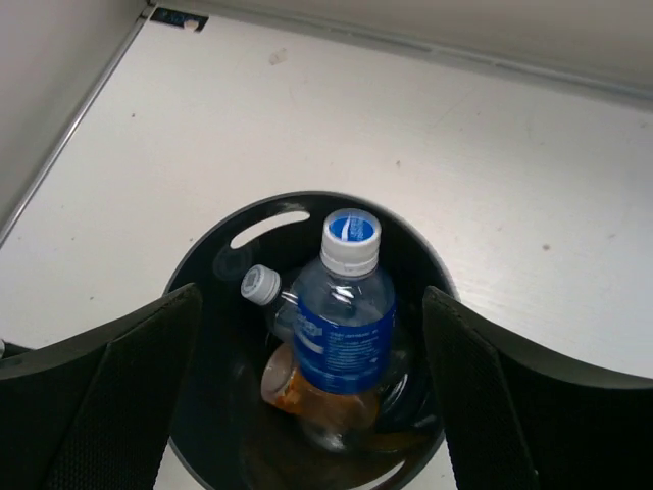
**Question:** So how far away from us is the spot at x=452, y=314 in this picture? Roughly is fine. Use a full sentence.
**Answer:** In this image, the depth of the spot at x=452, y=314 is roughly 113 mm.

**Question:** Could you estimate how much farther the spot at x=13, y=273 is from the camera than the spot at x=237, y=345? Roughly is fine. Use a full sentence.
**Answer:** The spot at x=13, y=273 is more remote from the camera than the spot at x=237, y=345 by 250 mm.

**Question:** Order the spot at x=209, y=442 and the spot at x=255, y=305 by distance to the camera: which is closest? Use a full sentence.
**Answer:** Between the spot at x=255, y=305 and the spot at x=209, y=442, the nearer to the camera turns out to be the spot at x=209, y=442.

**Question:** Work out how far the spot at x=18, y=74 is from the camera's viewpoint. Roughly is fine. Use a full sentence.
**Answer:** The spot at x=18, y=74 sits 604 mm from the camera.

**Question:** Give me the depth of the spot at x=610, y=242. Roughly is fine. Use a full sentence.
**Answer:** The spot at x=610, y=242 lies at roughly 458 mm from the camera.

